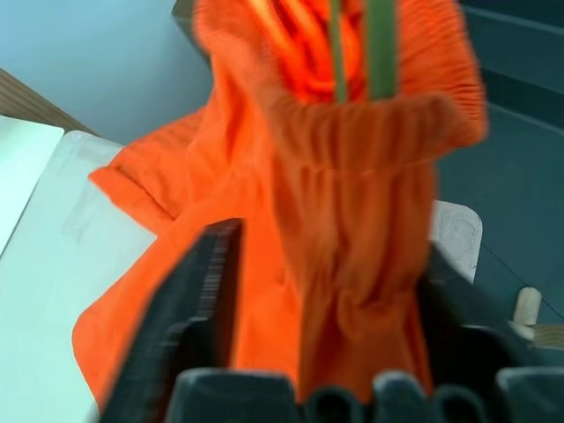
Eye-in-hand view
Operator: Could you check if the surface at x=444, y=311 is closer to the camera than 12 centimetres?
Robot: Yes.
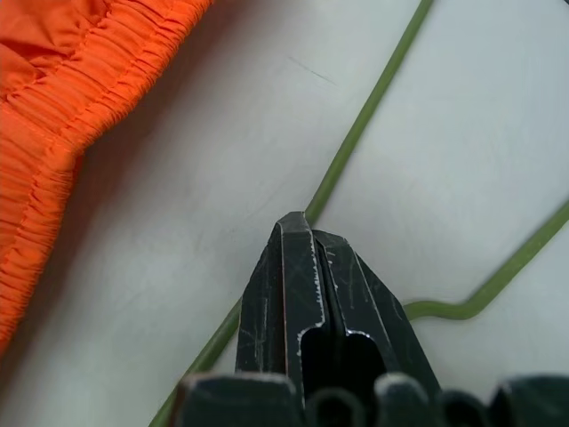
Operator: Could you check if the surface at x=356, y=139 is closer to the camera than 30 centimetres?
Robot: Yes.
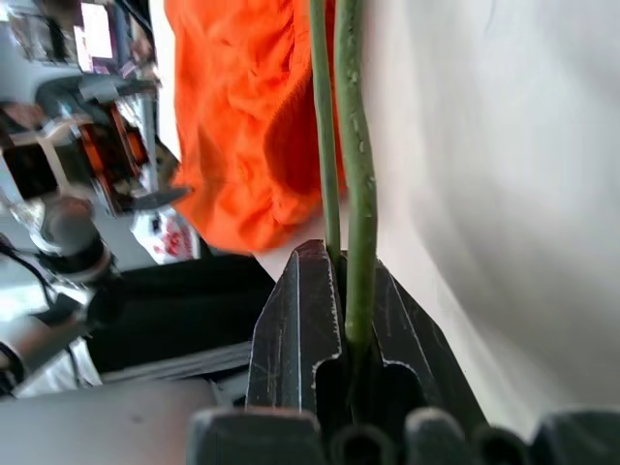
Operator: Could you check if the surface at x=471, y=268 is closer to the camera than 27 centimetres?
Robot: Yes.
